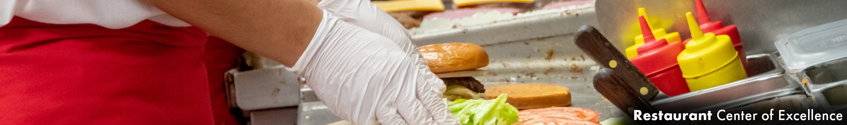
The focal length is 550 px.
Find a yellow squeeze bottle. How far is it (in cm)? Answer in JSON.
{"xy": [709, 59], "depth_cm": 48.0}
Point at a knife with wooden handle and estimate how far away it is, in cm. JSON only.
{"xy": [614, 61], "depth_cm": 50.4}
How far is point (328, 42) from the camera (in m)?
0.463
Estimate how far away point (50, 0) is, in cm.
36.3
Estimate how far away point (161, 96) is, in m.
0.442
